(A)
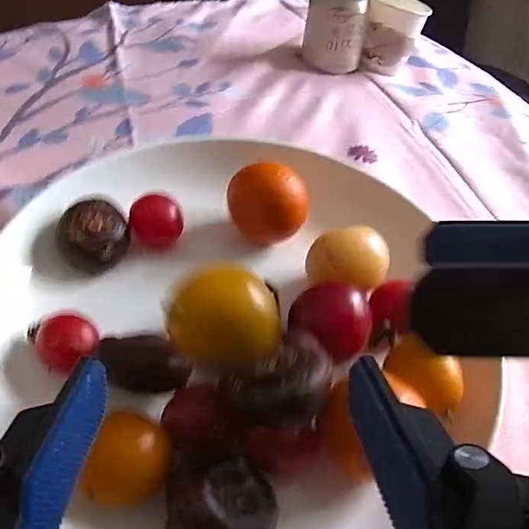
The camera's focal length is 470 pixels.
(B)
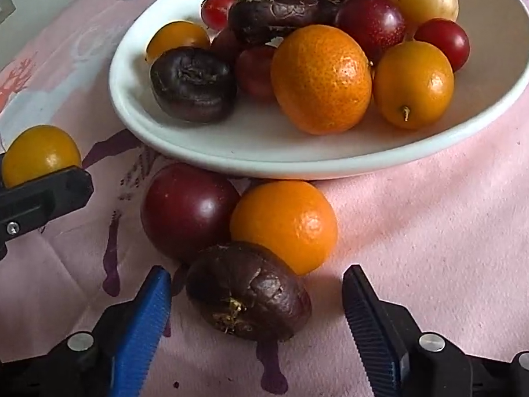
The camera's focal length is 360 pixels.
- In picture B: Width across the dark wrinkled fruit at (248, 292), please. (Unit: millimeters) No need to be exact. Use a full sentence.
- The true width of the dark wrinkled fruit at (248, 292) is 40 mm.
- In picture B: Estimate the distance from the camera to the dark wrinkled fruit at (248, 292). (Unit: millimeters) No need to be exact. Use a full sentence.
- Along the camera's viewing axis, the dark wrinkled fruit at (248, 292) is 101 mm out.
